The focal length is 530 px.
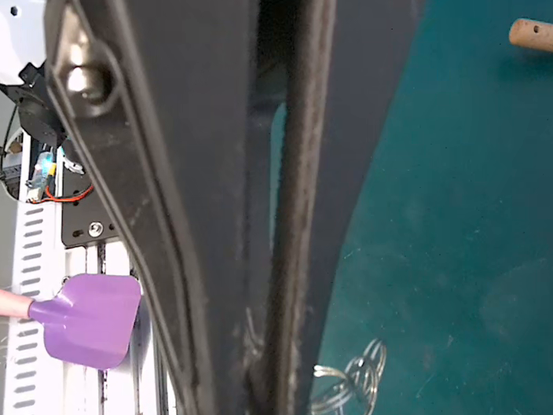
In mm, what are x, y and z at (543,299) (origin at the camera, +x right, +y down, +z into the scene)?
(205, 64, 431)

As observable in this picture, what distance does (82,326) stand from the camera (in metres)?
0.432

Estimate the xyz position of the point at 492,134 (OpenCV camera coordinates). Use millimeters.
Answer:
(193, -64, 491)

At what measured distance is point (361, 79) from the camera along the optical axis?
8.1 centimetres

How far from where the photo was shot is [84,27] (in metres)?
0.076

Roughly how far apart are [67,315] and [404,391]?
275mm

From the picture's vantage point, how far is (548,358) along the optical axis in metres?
0.415

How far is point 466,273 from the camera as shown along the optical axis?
1.458ft

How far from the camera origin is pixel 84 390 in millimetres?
432

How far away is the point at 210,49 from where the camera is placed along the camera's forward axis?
68 millimetres

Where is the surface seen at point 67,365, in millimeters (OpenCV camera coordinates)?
(-175, 122, 440)

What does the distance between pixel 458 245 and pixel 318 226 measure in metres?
0.397

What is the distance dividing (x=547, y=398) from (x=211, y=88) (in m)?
0.416

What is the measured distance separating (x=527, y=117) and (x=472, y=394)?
237 millimetres

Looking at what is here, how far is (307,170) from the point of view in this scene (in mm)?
81

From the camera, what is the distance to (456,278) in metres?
0.443
